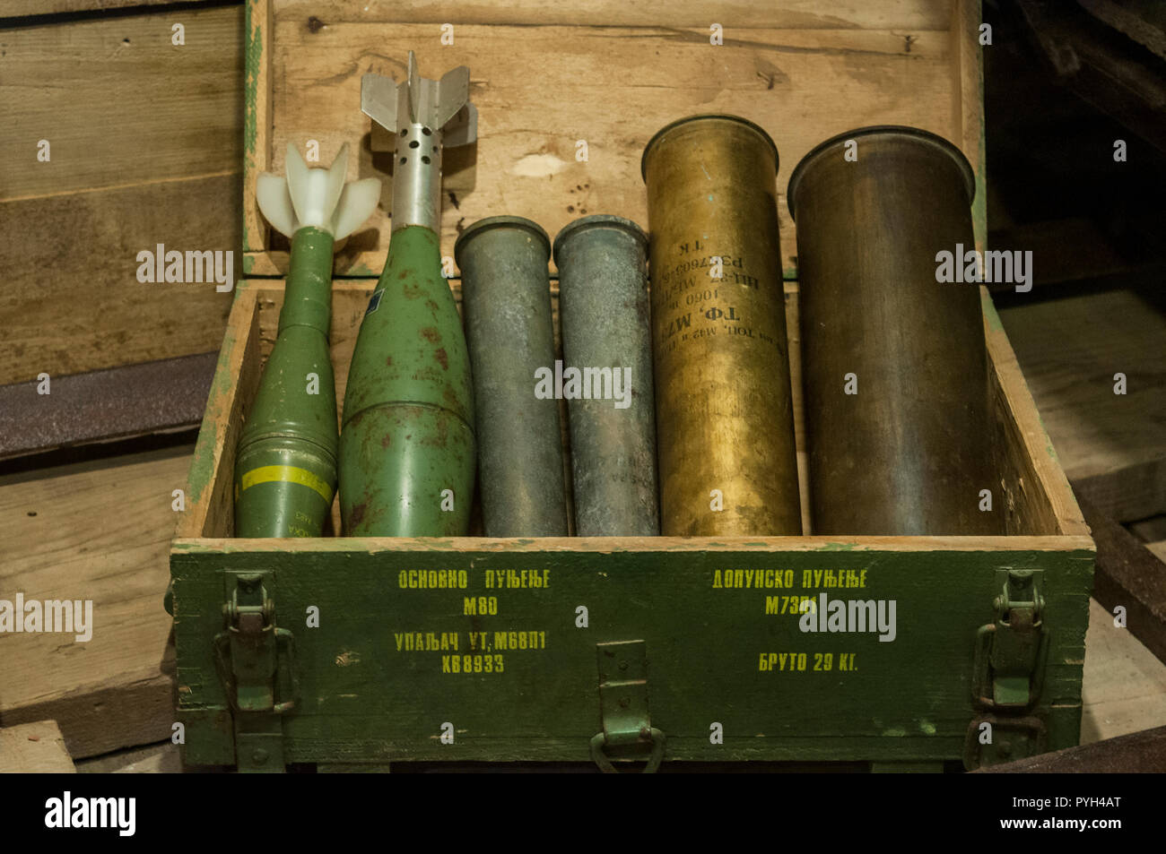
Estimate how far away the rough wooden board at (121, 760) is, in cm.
214.6
